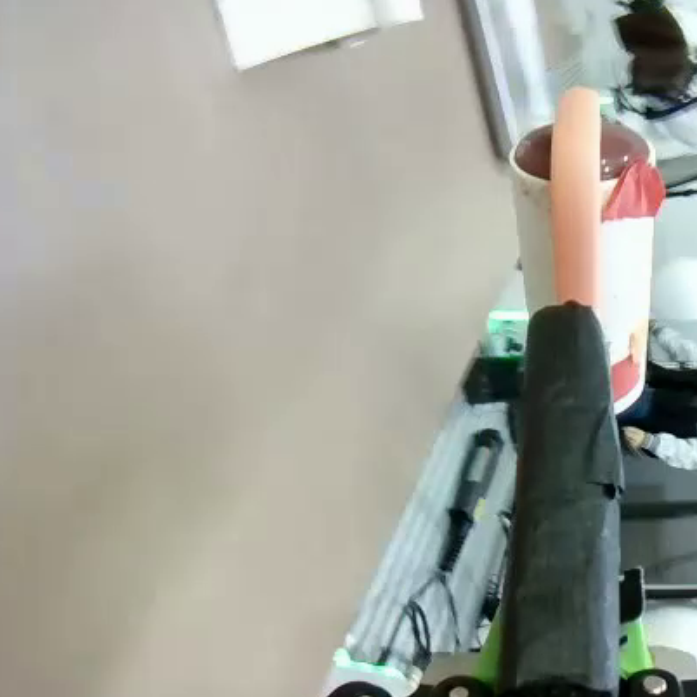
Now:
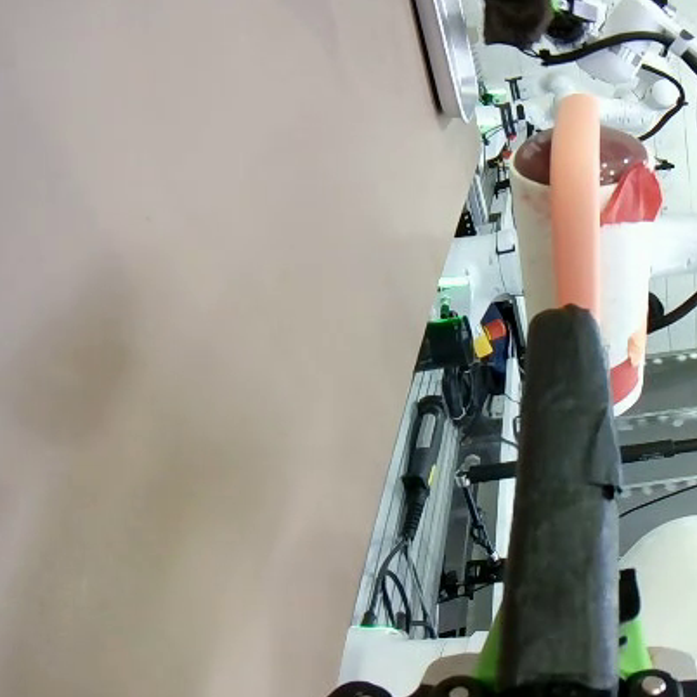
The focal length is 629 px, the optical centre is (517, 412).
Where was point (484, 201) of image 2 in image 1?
hidden
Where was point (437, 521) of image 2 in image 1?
[484, 555]
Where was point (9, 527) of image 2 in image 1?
[7, 653]
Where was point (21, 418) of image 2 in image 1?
[13, 576]
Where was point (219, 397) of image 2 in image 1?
[191, 523]
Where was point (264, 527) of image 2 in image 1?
[233, 624]
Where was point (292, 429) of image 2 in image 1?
[270, 533]
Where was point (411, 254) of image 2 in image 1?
[439, 323]
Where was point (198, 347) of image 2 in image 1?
[170, 485]
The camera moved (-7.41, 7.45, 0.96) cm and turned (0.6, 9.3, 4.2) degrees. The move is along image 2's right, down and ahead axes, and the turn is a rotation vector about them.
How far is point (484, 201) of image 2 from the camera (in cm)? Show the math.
Match in image 1: hidden, so can't triangulate
Depth ≈ 223.1 cm
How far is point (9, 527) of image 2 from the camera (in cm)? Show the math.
Match in image 1: (7, 653)
Lens distortion: too large to triangulate
Depth ≈ 12.0 cm
